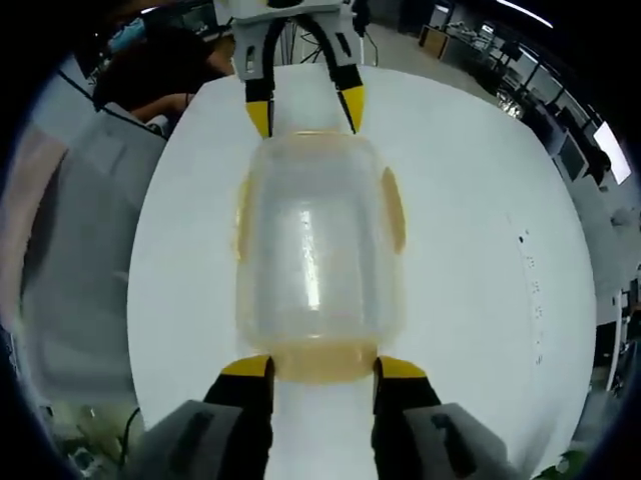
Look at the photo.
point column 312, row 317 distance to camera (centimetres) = 17.1
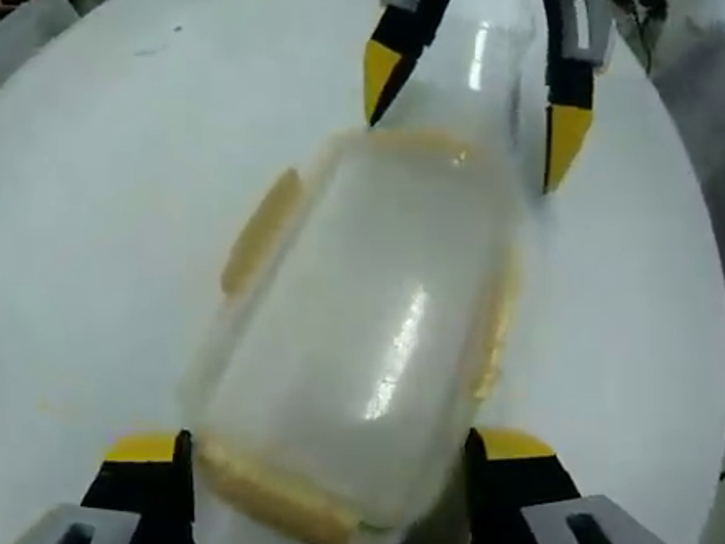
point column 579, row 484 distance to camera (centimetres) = 11.1
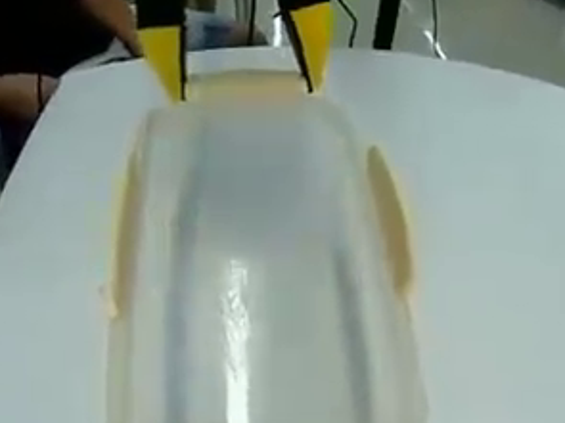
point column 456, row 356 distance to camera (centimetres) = 21.5
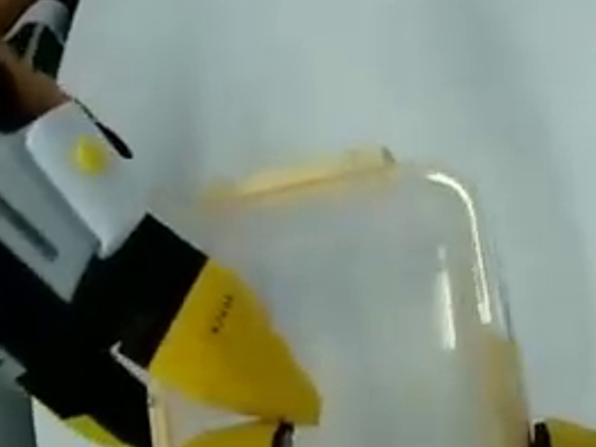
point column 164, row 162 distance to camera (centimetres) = 27.2
